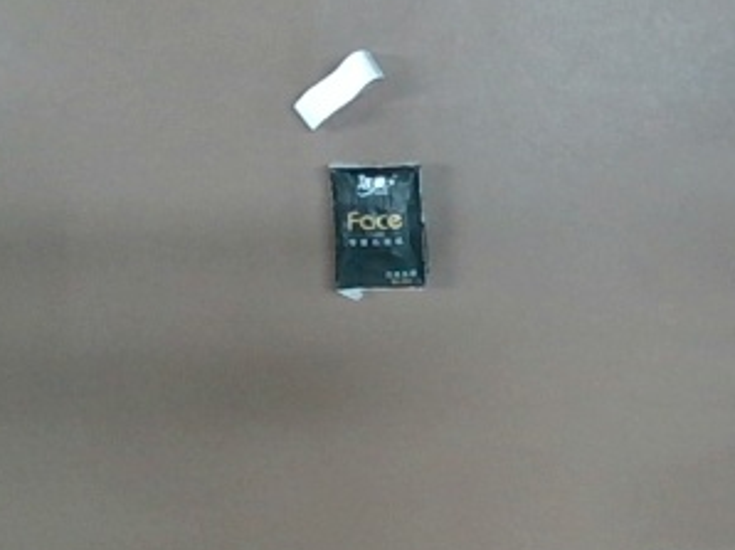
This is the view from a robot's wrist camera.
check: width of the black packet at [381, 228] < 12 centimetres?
Yes.

